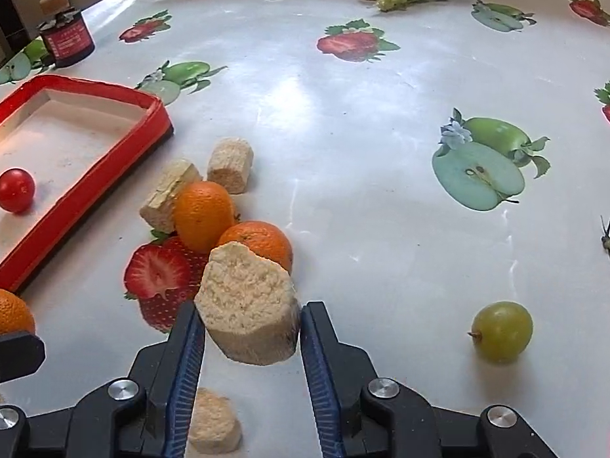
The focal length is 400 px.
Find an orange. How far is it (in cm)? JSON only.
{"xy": [262, 238], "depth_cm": 17.7}
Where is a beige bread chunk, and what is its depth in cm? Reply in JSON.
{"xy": [244, 300], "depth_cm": 10.6}
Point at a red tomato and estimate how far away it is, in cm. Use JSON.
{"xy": [14, 187], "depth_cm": 24.9}
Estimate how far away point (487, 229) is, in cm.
18.8
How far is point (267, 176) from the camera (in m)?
0.243
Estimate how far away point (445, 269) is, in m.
0.179
